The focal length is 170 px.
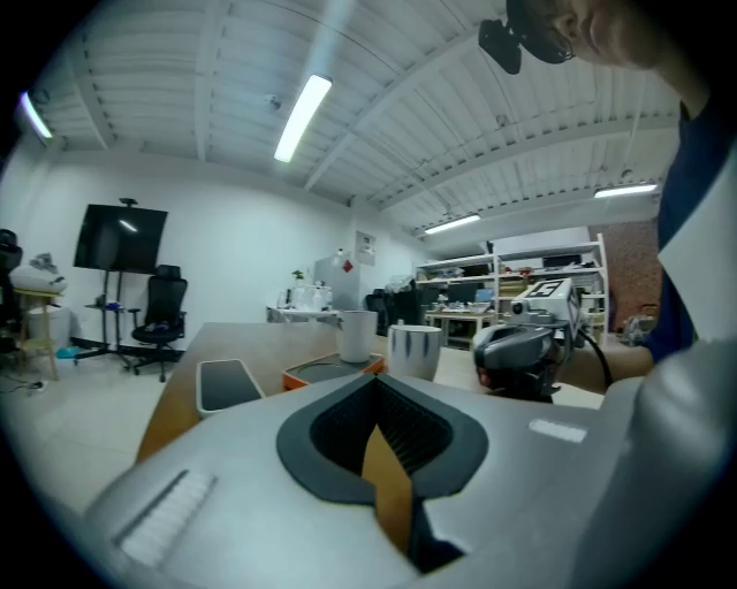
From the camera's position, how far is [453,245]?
14.115 feet

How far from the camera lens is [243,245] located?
6.813 ft

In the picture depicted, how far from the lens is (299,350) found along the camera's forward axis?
414 millimetres

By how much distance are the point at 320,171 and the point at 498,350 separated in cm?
295.0

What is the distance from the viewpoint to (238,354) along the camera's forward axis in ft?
1.036

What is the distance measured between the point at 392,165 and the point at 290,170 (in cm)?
166.4

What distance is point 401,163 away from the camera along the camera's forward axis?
85.68 inches

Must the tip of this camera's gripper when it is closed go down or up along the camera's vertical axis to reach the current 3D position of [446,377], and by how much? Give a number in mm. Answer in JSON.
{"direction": "down", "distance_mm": 103}

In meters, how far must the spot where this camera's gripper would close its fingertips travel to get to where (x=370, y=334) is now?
0.215

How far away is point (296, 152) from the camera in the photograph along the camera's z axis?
2027 millimetres

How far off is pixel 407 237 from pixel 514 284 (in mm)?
2685

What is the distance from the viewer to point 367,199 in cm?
336.6

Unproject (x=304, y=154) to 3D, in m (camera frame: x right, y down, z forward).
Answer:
(-0.967, -2.022, 2.089)

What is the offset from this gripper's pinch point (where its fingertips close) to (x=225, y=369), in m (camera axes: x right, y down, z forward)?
(-0.233, 0.069, 0.100)

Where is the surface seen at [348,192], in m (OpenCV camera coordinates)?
(-0.428, -1.944, 3.137)

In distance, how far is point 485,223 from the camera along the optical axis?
364.1cm

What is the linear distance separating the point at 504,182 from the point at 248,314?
4.532m

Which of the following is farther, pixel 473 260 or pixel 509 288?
pixel 473 260

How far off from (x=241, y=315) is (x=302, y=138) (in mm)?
2533

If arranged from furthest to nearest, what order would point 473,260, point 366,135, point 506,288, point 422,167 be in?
point 473,260 > point 506,288 > point 422,167 > point 366,135

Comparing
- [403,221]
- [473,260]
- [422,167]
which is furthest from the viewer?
[403,221]

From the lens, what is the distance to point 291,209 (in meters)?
2.540

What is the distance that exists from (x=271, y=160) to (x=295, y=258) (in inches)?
63.05

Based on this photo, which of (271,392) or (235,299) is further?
(235,299)

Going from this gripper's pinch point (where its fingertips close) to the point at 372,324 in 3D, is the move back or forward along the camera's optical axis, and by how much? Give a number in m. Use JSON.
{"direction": "forward", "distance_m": 0.216}

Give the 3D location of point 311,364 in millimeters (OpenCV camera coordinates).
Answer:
(-101, 126, 280)

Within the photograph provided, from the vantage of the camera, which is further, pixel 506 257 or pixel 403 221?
pixel 403 221
